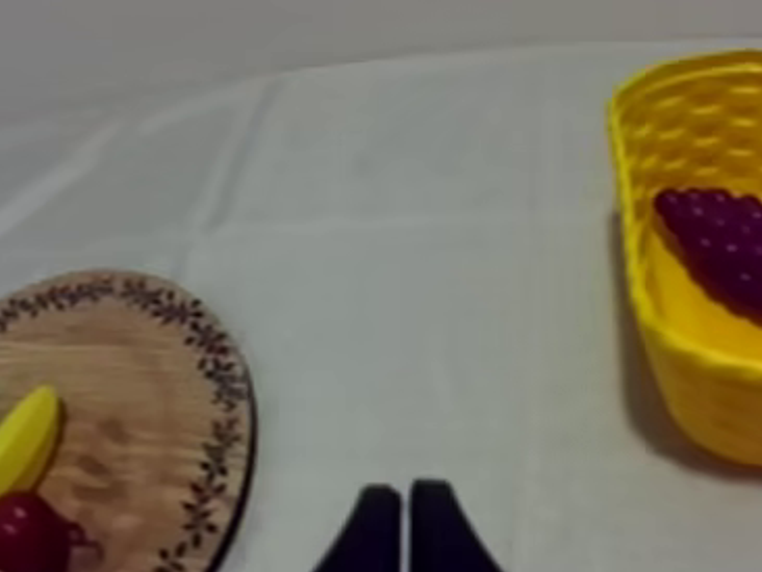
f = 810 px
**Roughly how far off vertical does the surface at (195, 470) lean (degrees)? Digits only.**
83

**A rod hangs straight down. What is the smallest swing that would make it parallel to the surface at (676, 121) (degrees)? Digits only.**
9

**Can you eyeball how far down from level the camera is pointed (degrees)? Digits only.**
47

